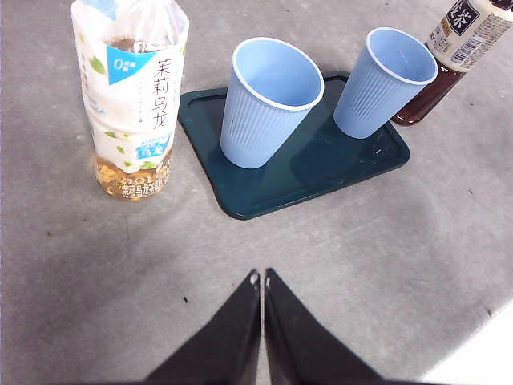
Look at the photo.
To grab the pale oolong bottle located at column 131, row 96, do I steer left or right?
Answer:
Left
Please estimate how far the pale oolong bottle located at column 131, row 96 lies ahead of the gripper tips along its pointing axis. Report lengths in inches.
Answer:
Approx. 4.7 inches
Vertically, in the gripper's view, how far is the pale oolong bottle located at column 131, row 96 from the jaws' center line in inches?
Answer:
1.9 inches up
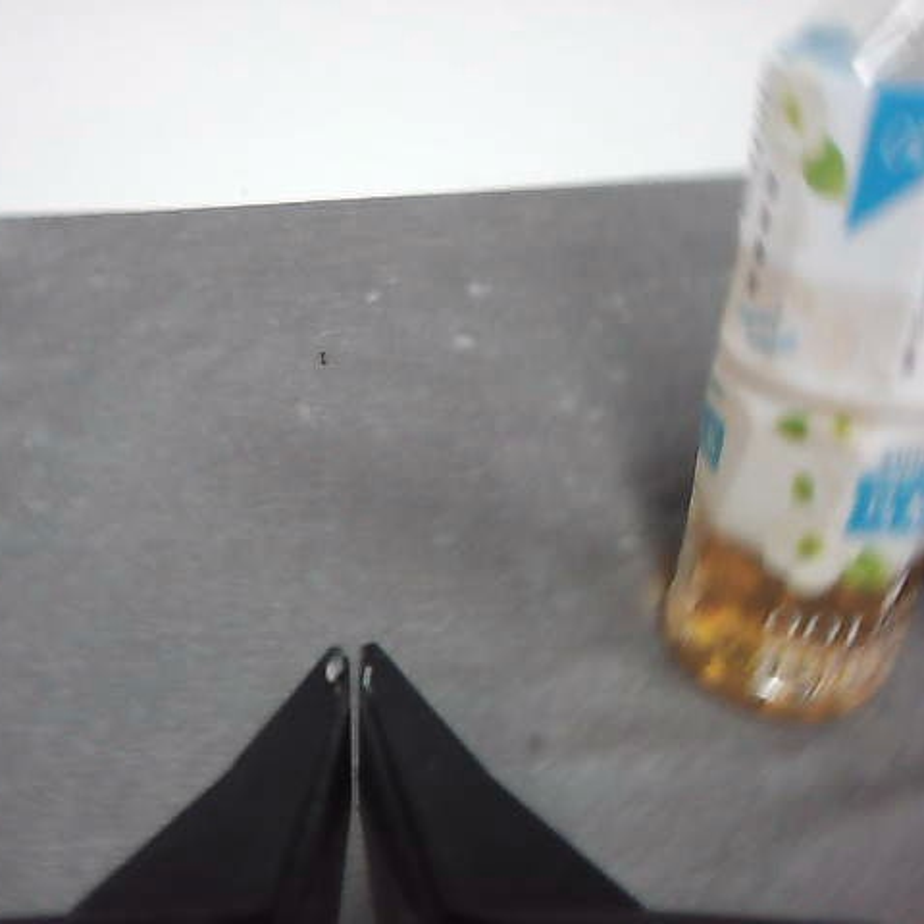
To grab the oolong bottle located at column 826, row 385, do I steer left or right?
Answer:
Right
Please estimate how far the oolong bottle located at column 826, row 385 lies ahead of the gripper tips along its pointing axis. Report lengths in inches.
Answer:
Approx. 3.4 inches
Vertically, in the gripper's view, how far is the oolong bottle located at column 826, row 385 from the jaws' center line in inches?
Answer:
0.7 inches up
